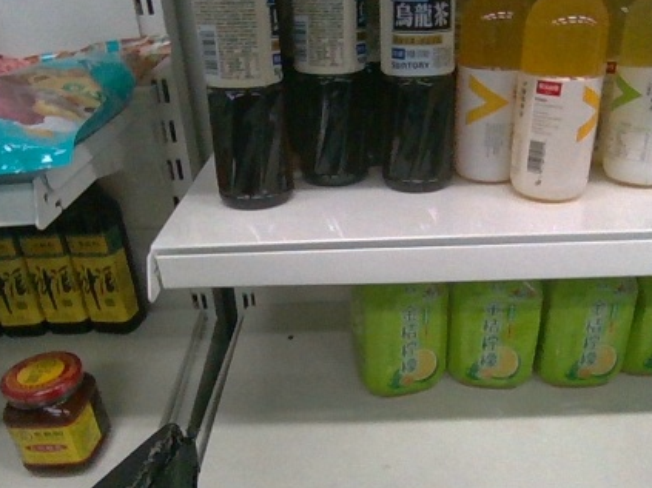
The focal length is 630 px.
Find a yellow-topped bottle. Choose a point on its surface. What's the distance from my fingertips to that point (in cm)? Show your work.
Where the fingertips would meet: pixel (440, 438), depth: about 10.0 cm
Yellow-topped bottle: pixel (563, 60), depth: about 46.9 cm
Forward = object depth - fingertip depth = 46.9 - 10.0 = 36.9 cm
Right of the fingertips: about 12.5 cm
Down from the fingertips: about -20.2 cm
Straight-line distance = sqrt(forward^2 + right^2 + down^2) = sqrt(36.9^2 + 12.5^2 + (-20.2)^2) = 43.9 cm
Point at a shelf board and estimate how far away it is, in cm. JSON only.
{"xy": [494, 239], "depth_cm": 47.7}
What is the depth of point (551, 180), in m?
0.512
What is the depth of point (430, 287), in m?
0.649
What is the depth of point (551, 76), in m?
0.476
